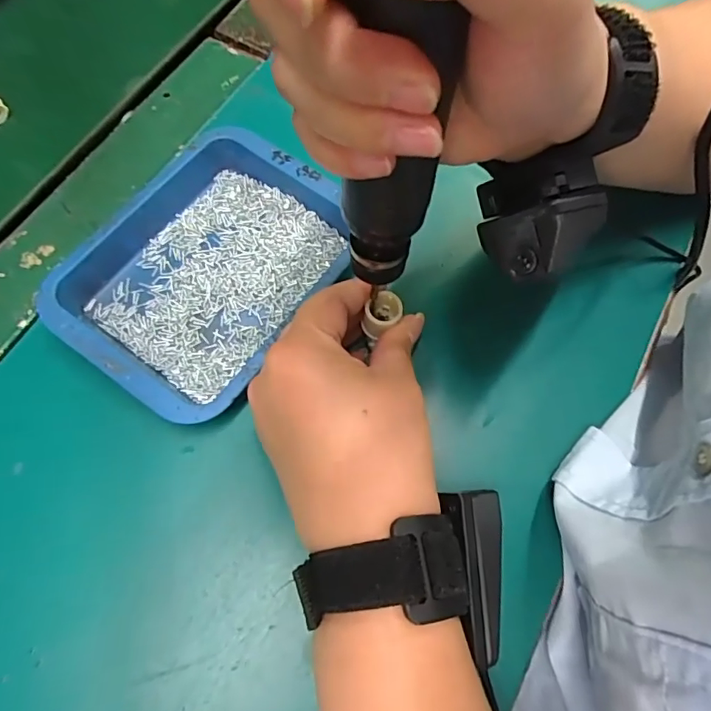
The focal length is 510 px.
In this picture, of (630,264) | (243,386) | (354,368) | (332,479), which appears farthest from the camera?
(630,264)

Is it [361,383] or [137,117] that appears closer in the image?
[361,383]

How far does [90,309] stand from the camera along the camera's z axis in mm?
281

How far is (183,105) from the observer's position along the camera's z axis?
336 mm

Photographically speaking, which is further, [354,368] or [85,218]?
[85,218]

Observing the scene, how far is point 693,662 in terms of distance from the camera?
0.143 meters

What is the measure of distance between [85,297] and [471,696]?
0.263 meters

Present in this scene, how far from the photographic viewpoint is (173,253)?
0.966 feet

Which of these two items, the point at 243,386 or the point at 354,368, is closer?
the point at 354,368

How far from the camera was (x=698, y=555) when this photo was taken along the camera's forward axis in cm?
16.4

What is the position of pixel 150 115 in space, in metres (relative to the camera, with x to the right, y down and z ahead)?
(-0.135, -0.158, 0.334)

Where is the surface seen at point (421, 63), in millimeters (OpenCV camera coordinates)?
(16, -70, 122)

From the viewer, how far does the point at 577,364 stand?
29.2 centimetres

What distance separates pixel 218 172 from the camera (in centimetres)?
31.4

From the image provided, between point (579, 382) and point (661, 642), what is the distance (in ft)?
0.505

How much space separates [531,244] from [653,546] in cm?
11.9

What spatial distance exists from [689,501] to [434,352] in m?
0.147

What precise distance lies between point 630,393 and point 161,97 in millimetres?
344

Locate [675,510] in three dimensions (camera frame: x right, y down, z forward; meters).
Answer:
(0.113, 0.055, 0.180)

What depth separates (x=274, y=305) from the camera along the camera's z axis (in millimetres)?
286

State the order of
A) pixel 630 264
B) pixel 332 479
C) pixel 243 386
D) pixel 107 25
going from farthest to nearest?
pixel 107 25 > pixel 630 264 > pixel 243 386 > pixel 332 479

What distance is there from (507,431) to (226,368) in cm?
15.6

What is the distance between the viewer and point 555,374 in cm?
28.9
